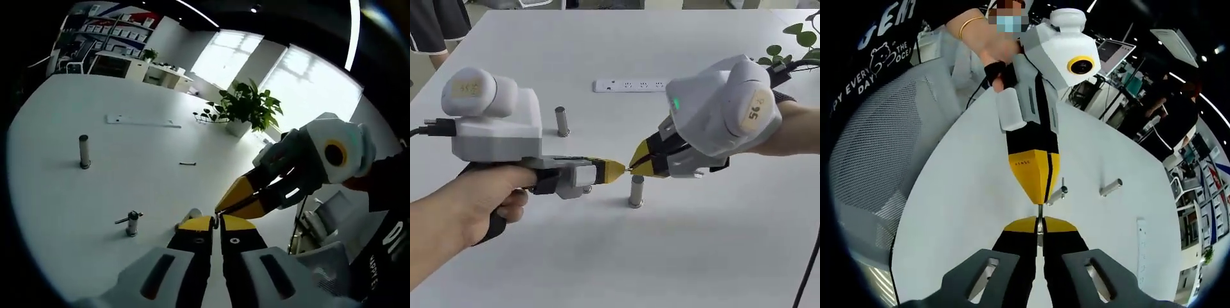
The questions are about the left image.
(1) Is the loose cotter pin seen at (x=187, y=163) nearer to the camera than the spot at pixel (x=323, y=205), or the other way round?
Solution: loose cotter pin seen at (x=187, y=163)
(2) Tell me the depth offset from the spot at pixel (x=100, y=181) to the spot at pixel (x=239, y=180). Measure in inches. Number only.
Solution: -1.9
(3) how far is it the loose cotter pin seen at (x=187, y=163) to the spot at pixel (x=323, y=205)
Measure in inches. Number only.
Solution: 78.2
